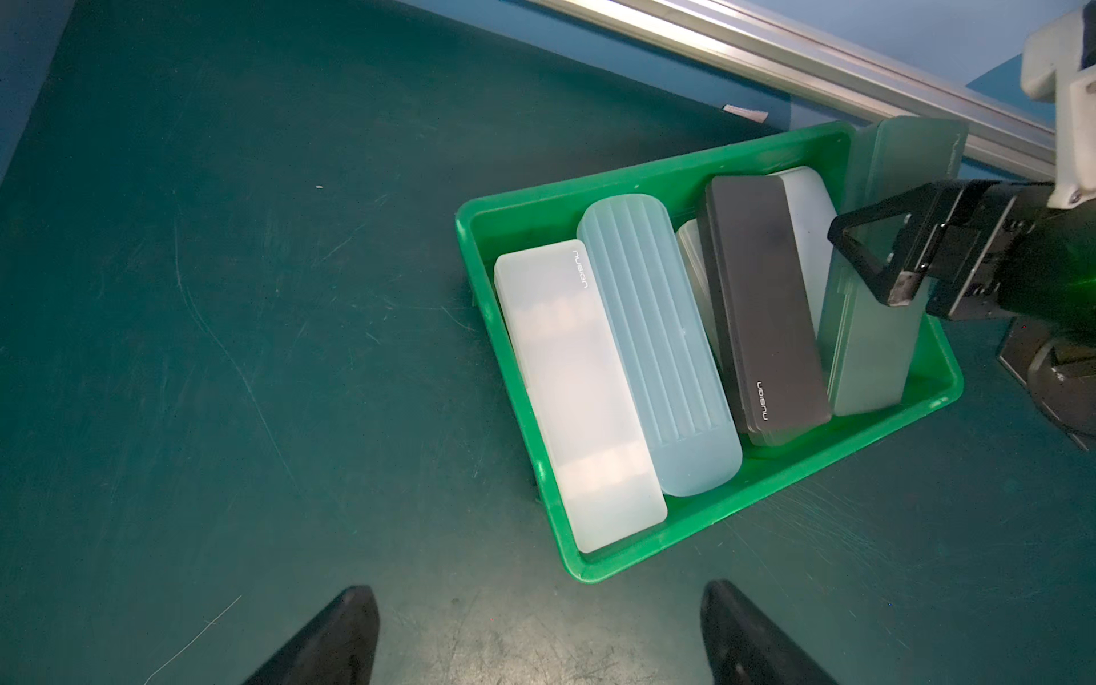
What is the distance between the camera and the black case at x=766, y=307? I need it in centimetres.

roughly 30.4 cm

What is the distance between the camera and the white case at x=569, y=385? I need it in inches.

roughly 10.1 in

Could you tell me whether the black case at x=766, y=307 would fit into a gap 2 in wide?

no

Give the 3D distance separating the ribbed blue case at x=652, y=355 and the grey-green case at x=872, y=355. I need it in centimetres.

roughly 17.9 cm

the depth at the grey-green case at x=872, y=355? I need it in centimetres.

roughly 30.0 cm

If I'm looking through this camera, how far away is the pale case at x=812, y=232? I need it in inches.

roughly 13.2 in

